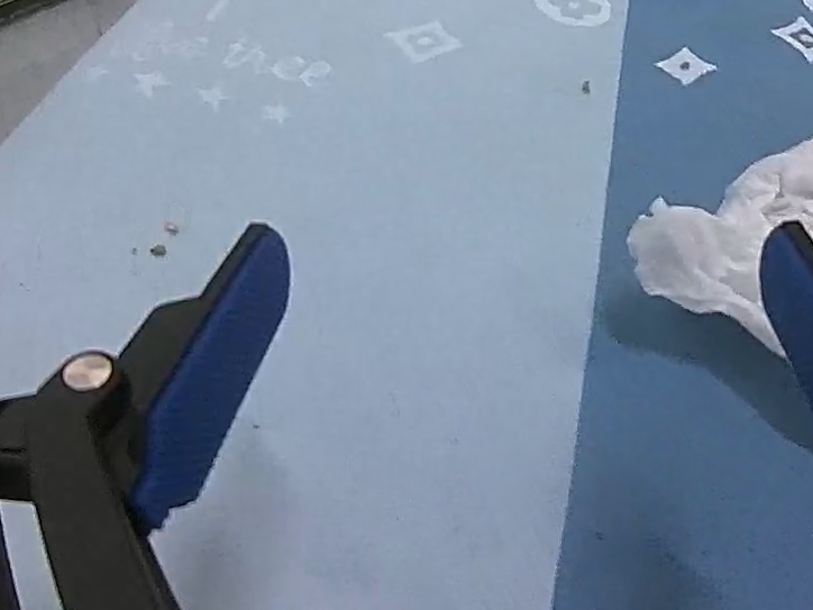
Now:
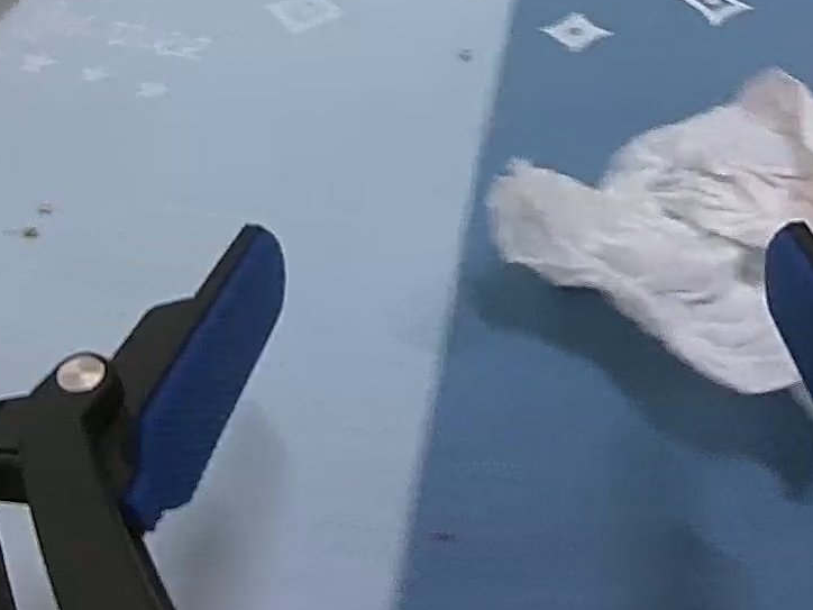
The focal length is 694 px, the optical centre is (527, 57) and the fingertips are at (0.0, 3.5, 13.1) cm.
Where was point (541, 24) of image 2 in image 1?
[654, 58]
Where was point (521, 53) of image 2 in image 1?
[636, 86]
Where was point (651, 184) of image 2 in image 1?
[766, 210]
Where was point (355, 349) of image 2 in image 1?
[502, 368]
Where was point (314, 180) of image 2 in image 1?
[445, 204]
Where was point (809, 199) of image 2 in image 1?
out of view
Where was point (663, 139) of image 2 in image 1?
[772, 167]
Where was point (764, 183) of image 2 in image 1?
out of view
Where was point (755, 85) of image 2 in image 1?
out of view
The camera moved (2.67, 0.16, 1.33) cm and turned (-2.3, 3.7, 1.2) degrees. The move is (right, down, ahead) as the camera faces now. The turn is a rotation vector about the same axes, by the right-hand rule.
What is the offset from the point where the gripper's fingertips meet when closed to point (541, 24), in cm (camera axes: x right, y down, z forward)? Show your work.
Same point in image 1: (654, 58)
Lens distortion: small
Corrected for the turn = (654, 58) rotated by (2.3, -3.7, -1.2) degrees = (608, 28)
Disparity in x = 608 - 541 = 67 px
Pixels from centre = 608 - 527 = 81 px
Depth = (focal length * move right - pixels from centre * move ahead) / disparity = (694 * 2.67 - 81 * 1.33) / 67 = (1852.98 - 107.73) / 67 = 1745.25 / 67 = 26.0 cm
Right of the camera = (x - centre x) * depth / focal length = (541 - 527) * 26.0 / 694 = 0.5 cm
Down from the camera = (y - centre y) * depth / focal length = (24 - 57) * 26.0 / 694 = -1.2 cm
From the fingertips = (right, down, depth) - fingertips = (0.5, -1.2, 26.0) - (0.0, 3.5, 13.1) = (0.5, -4.7, 12.9) cm
Between the fingers? no
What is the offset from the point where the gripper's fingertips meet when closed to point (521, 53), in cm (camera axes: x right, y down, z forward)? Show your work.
Same point in image 1: (636, 86)
Lens distortion: small
Corrected for the turn = (636, 86) rotated by (2.3, -3.7, -1.2) degrees = (591, 56)
Disparity in x = 591 - 521 = 70 px
Pixels from centre = 591 - 527 = 64 px
Depth = (focal length * move right - pixels from centre * move ahead) / disparity = (694 * 2.67 - 64 * 1.33) / 70 = (1852.98 - 85.12) / 70 = 1767.86 / 70 = 25.3 cm
Right of the camera = (x - centre x) * depth / focal length = (521 - 527) * 25.3 / 694 = -0.2 cm
Down from the camera = (y - centre y) * depth / focal length = (53 - 57) * 25.3 / 694 = -0.1 cm
From the fingertips = (right, down, depth) - fingertips = (-0.2, -0.1, 25.3) - (0.0, 3.5, 13.1) = (-0.2, -3.6, 12.2) cm
Between the fingers? no
